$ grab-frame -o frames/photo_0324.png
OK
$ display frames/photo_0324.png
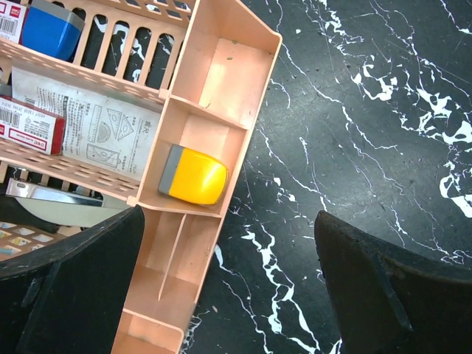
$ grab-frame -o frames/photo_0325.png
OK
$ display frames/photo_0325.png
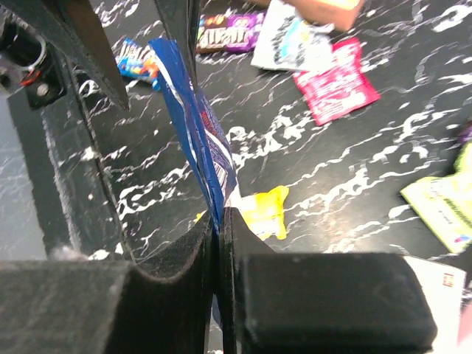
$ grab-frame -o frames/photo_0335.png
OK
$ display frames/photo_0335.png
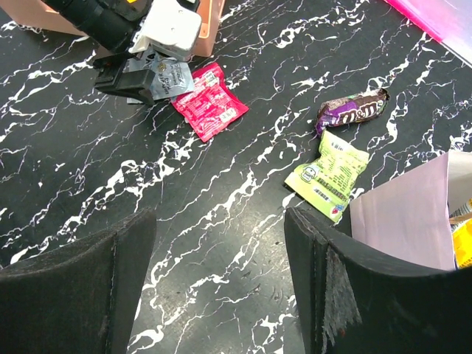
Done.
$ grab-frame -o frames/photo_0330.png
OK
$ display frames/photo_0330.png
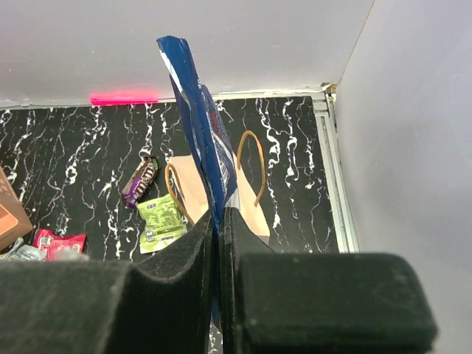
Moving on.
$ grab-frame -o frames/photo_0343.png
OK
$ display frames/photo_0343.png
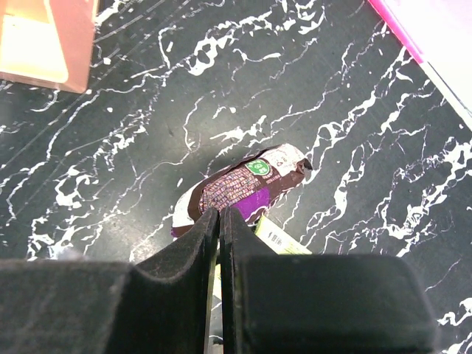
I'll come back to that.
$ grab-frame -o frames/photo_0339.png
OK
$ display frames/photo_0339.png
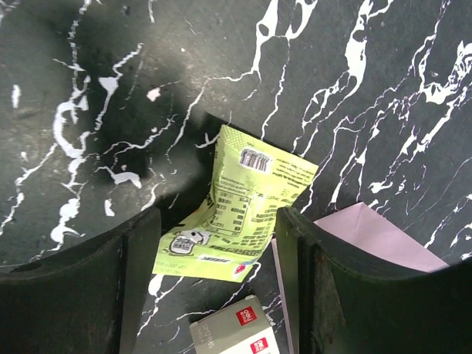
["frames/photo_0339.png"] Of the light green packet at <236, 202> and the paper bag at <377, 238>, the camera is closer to the light green packet.
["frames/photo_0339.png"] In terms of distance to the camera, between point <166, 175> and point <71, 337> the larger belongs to point <166, 175>.
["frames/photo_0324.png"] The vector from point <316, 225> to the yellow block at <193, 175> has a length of 12.4 cm.
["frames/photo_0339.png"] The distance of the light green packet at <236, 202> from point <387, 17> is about 14.1 cm.
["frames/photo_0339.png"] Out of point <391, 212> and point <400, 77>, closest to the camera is point <400, 77>.
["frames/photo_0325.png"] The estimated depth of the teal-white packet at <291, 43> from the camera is 38.2 cm.
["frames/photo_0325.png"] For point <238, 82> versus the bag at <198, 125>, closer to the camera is the bag at <198, 125>.
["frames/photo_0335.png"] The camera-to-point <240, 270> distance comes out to 37.1 cm.
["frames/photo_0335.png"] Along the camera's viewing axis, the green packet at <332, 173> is 38.1 cm out.
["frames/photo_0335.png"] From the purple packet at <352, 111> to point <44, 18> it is 47.7 cm.
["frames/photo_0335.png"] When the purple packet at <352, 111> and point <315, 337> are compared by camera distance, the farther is the purple packet at <352, 111>.
